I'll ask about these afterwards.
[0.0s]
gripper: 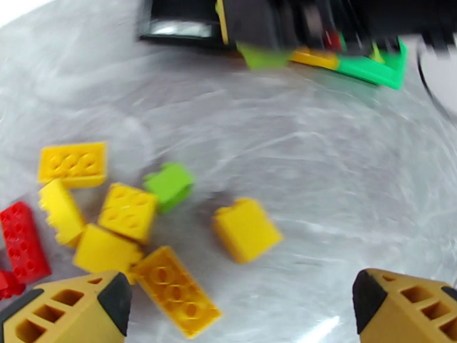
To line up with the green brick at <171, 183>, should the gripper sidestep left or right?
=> Left
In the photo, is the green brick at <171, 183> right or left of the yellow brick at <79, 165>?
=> Right
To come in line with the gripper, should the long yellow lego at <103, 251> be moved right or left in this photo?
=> Right
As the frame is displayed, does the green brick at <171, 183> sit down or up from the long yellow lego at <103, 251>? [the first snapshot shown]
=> Up
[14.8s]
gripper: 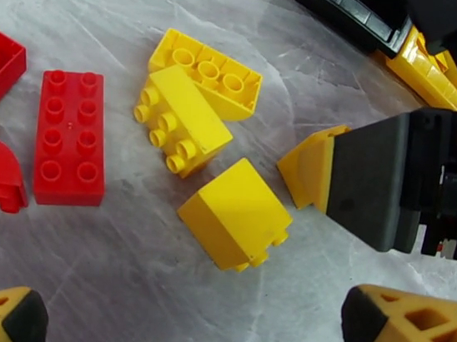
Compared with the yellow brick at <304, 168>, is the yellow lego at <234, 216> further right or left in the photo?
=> Left
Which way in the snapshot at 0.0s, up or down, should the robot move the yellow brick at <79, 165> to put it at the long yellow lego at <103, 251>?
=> Down
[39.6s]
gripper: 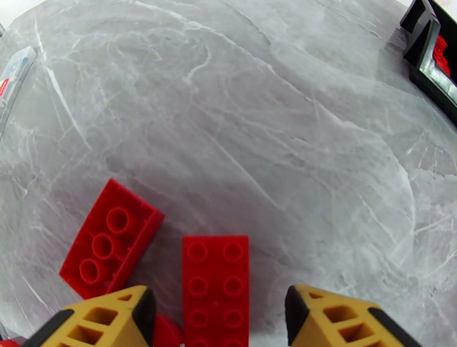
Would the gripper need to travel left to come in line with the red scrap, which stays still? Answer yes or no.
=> Yes
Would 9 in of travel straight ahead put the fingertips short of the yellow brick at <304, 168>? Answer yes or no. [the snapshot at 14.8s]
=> No
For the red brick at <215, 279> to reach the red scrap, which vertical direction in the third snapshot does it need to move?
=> Down
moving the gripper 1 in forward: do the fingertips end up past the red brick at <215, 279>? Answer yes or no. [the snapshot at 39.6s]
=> Yes
